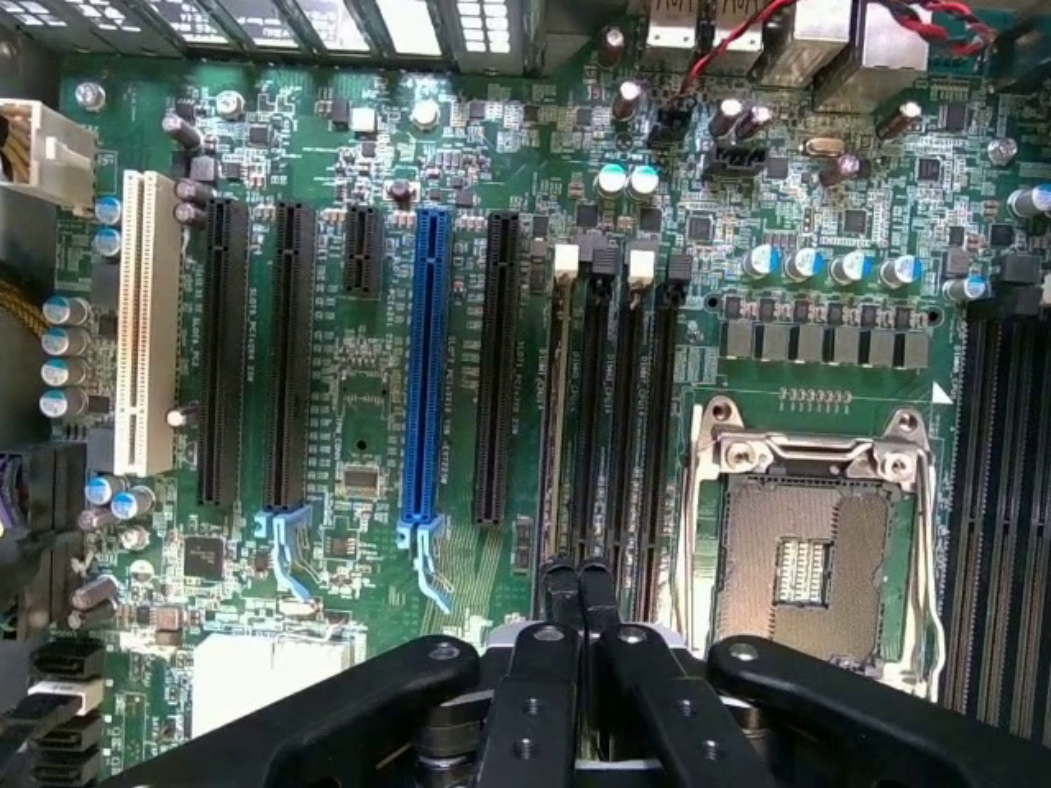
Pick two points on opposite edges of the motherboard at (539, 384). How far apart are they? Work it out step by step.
Real span ≈ 27.2 cm
Endpoints: (57, 416), (963, 357)
Span in the image = √((963 - 57)² + (416 - 357)²) = 908 px
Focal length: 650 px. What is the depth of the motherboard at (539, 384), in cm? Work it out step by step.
Distance = focal length × real span / span in the image = 650 × 27.2 / 908 = 19.5 cm
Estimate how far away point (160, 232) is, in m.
0.182
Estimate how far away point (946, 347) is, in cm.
19.3
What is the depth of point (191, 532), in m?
0.199
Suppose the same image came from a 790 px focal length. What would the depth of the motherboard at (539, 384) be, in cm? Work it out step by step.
Distance = focal length × real span / span in the image = 790 × 27.2 / 908 = 23.7 cm
